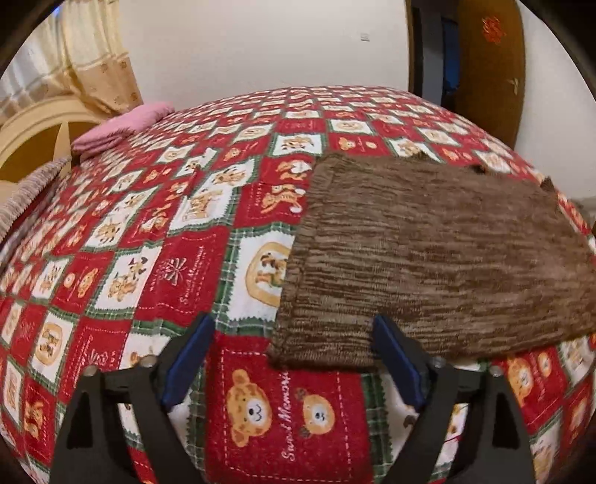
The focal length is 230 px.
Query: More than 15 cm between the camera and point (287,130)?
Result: Yes.
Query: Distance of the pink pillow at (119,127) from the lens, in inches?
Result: About 29.6 in.
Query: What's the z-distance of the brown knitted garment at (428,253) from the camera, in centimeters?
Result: About 14.1 cm.
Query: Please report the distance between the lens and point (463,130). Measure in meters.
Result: About 0.369 m.
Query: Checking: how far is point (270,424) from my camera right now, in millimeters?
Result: About 90 mm.
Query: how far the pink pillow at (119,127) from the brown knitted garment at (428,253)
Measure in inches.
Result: About 50.5 in.
